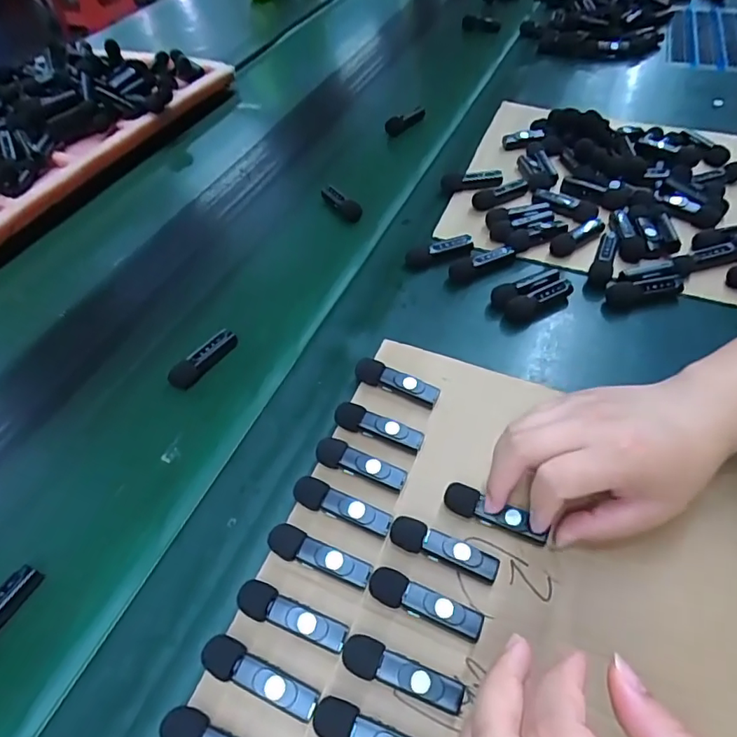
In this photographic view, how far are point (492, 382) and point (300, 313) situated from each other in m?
0.188

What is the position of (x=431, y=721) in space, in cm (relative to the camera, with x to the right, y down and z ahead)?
(3.2, 18.1, 26.6)

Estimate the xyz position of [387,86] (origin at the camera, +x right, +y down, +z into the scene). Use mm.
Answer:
(34, -517, 951)

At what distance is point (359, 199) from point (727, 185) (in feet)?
1.237

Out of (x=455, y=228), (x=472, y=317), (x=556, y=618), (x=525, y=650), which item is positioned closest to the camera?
(x=525, y=650)

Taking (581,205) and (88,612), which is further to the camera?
(581,205)

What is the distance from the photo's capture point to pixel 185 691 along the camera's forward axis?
0.274m

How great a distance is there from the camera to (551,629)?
291 mm

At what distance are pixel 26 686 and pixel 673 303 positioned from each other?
534 millimetres

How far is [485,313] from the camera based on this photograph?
1.470 feet

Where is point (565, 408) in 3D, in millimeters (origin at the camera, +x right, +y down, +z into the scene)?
(118, 24, 311)

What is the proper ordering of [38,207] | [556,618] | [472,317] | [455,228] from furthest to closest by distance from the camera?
[38,207] → [455,228] → [472,317] → [556,618]

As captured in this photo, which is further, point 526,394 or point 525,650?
point 526,394

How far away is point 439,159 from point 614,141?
0.190 meters

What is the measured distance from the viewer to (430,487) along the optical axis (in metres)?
0.352

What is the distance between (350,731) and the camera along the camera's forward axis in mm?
256

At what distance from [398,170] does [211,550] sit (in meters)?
0.467

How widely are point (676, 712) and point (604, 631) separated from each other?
0.149ft

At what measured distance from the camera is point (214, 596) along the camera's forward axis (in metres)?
0.306

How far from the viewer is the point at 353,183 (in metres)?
0.584

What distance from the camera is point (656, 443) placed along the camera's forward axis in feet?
0.912

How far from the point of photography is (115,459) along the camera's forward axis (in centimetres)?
39.0

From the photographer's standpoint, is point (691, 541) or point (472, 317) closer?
point (691, 541)
